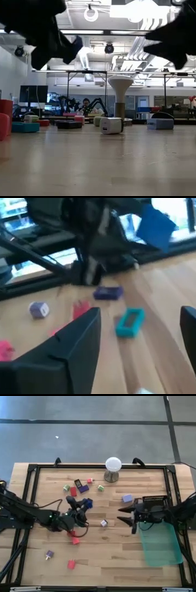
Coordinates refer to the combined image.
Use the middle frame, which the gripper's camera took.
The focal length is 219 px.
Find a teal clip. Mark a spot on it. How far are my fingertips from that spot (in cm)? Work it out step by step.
Where the fingertips would meet: at (145, 313), depth ≈ 10.9 cm
Teal clip: at (130, 323), depth ≈ 38.5 cm
Forward = object depth - fingertip depth = 38.5 - 10.9 = 27.6 cm
Right of the fingertips ≈ 0.0 cm
Down from the fingertips ≈ 6.4 cm
Distance = √(forward² + right² + down²) = √(27.6² + 0.0² + 6.4²) = 28.3 cm
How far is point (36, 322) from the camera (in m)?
0.474
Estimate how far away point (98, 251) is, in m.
0.272
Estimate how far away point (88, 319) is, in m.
0.088
